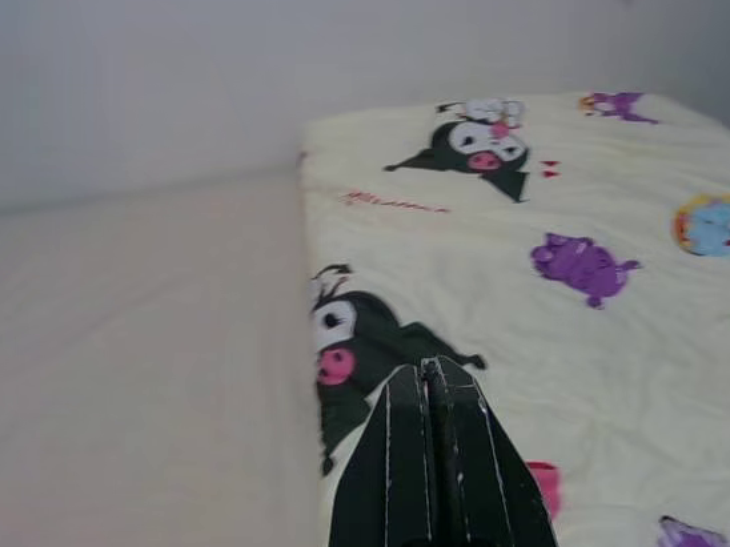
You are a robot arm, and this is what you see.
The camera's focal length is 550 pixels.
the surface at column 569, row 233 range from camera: 65 cm
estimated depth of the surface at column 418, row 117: 88 cm
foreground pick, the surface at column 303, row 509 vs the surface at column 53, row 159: the surface at column 303, row 509
